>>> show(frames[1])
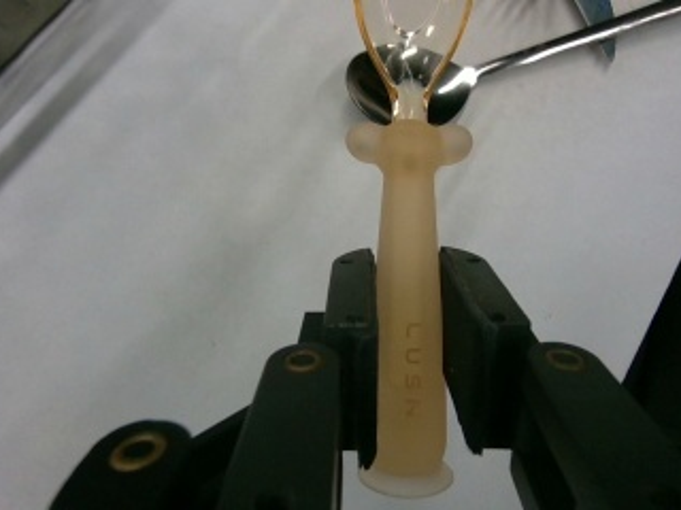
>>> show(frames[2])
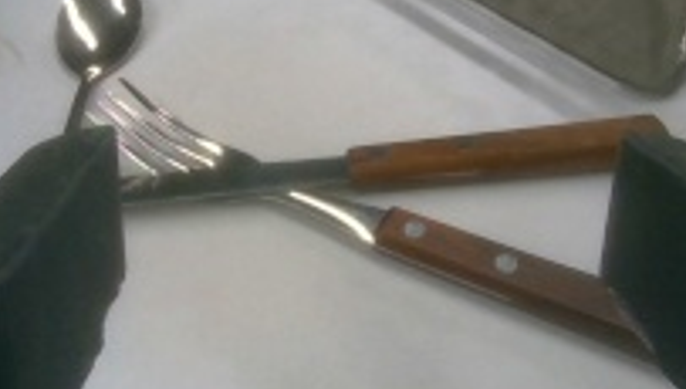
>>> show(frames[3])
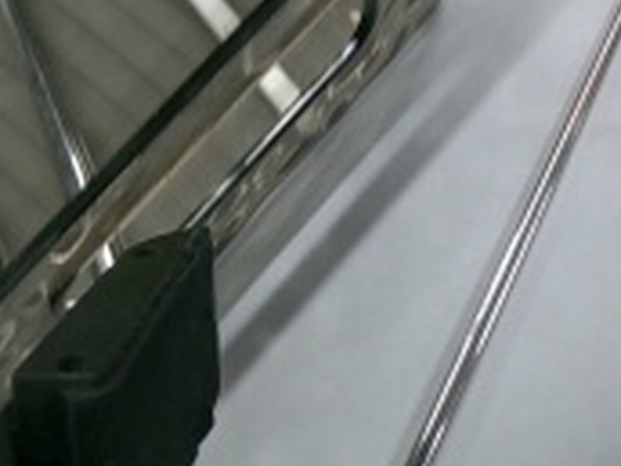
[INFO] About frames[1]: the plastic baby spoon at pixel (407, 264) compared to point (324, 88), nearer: the plastic baby spoon at pixel (407, 264)
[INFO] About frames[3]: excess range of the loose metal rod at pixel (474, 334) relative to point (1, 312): 2.5 inches
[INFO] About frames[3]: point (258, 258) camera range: 7.6 inches
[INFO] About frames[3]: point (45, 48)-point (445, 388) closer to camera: point (445, 388)
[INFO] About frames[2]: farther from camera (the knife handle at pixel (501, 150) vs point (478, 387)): the knife handle at pixel (501, 150)
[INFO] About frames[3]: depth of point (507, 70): 7.8 inches
